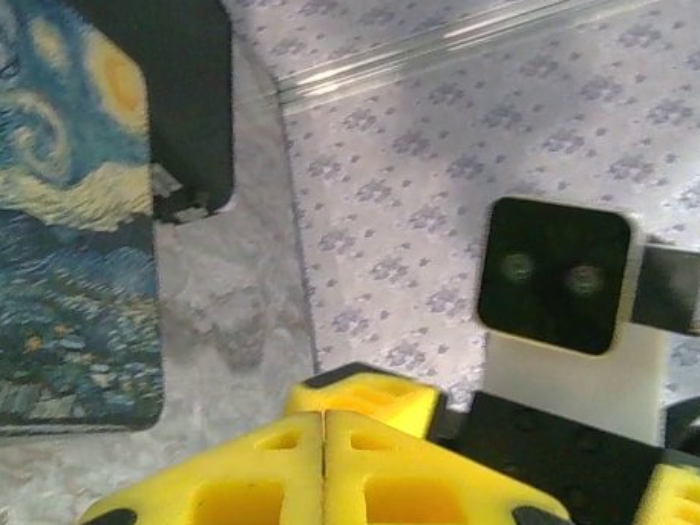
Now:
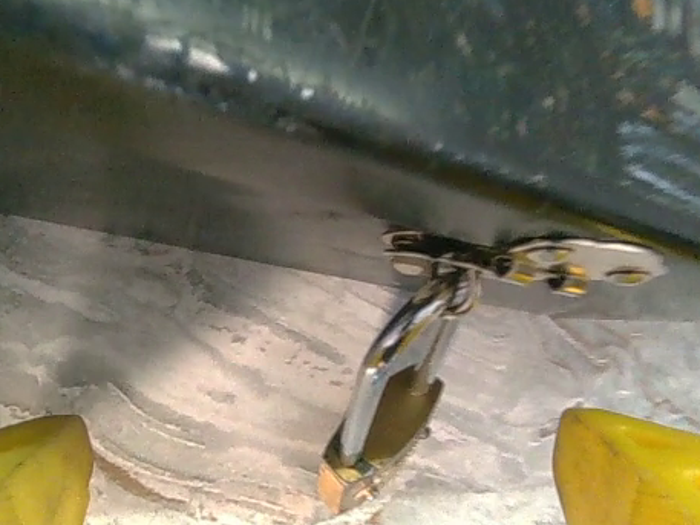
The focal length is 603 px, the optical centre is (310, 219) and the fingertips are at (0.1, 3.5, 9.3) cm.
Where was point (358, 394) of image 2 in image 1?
out of view
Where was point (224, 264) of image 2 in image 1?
out of view
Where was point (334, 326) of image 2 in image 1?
out of view
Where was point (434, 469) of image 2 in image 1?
out of view
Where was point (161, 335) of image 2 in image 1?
out of view
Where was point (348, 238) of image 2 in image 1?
out of view
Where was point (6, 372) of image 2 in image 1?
out of view
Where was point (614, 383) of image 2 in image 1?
[39, 488]
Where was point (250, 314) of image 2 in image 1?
out of view
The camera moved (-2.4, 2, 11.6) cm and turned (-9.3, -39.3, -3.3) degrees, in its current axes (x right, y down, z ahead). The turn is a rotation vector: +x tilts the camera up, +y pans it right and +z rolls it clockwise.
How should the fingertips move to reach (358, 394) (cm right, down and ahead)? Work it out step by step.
Same point in image 1: out of view, so can't triangulate
Depth ≈ 9.2 cm
Right of the camera = (x − centre x) × depth ÷ focal length = (358 − 310) × 9.2 ÷ 603 = 0.7 cm
Down from the camera = (y − centre y) × depth ÷ focal length = (394 − 219) × 9.2 ÷ 603 = 2.7 cm
From the fingertips = (right, down, depth) − fingertips = (0.7, 2.7, 9.2) − (0.1, 3.5, 9.3) = (0.6, -0.8, -0.1) cm
Between the fingers? yes
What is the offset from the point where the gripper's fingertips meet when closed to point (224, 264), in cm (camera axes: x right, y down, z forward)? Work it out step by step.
Same point in image 1: out of view, so can't triangulate
Depth ≈ 12.9 cm
Right of the camera = (x − centre x) × depth ÷ focal length = (224 − 310) × 12.9 ÷ 603 = -1.8 cm
Down from the camera = (y − centre y) × depth ÷ focal length = (264 − 219) × 12.9 ÷ 603 = 1.0 cm
From the fingertips = (right, down, depth) − fingertips = (-1.8, 1.0, 12.9) − (0.1, 3.5, 9.3) = (-1.9, -2.5, 3.6) cm
Between the fingers? no
